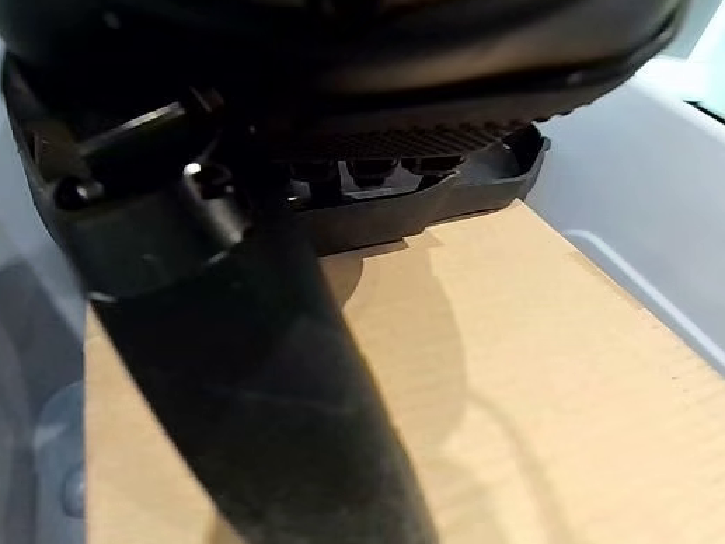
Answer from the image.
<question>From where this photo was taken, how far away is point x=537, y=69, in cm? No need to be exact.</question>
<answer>Roughly 6 cm from the viewpoint.</answer>
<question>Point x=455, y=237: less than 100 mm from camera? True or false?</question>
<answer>false</answer>
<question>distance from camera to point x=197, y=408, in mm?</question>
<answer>Close to 60 mm.</answer>
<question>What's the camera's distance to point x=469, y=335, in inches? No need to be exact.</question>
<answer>I'd say 5 in.</answer>
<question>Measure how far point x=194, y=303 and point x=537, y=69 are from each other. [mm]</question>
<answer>Roughly 57 mm in a straight line.</answer>
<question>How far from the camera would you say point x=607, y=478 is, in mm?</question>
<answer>Approximately 115 mm.</answer>
